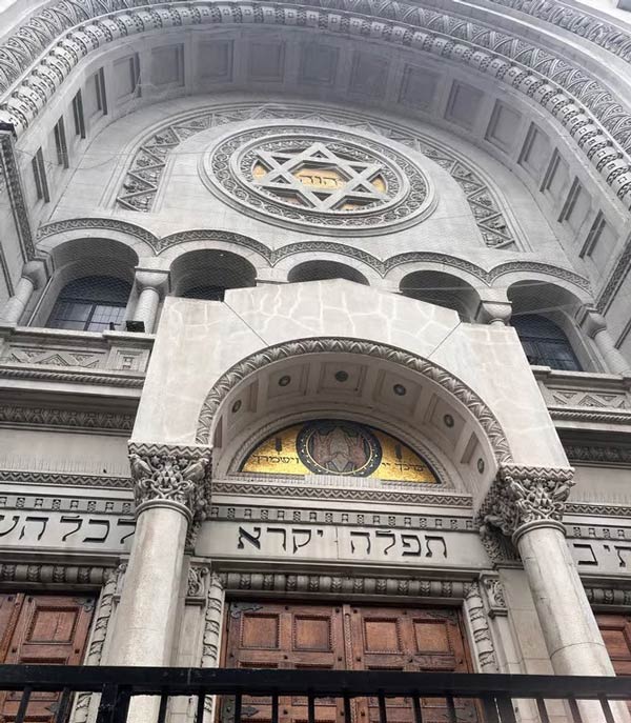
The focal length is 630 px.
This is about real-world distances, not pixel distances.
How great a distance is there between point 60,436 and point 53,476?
2.13 feet

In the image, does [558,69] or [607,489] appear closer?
[607,489]

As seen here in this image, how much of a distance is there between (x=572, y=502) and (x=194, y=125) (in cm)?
1220

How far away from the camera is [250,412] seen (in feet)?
26.7

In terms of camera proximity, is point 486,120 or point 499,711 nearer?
point 499,711

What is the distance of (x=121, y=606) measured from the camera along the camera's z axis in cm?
511

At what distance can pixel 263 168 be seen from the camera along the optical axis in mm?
14148

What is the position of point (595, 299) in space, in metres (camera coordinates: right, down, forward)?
(5.19, -1.15, 11.64)

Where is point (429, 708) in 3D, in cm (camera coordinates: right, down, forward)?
(110, 334, 605)

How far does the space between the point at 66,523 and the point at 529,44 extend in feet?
47.7

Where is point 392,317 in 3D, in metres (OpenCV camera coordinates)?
(1.00, -0.57, 8.11)

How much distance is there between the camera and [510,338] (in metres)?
8.05

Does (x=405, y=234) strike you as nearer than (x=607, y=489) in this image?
No

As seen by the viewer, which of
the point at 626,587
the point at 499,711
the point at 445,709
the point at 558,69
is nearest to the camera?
the point at 499,711

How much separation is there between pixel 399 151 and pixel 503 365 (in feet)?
30.3

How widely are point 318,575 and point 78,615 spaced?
2520 mm

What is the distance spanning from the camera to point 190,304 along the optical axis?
773cm

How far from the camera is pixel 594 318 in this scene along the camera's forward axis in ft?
37.0

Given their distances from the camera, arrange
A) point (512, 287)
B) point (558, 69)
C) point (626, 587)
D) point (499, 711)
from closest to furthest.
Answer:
point (499, 711)
point (626, 587)
point (512, 287)
point (558, 69)

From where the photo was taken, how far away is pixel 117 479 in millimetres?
7230

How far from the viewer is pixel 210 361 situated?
711 cm

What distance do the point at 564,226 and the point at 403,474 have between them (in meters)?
7.98

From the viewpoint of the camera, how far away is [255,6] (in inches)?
615
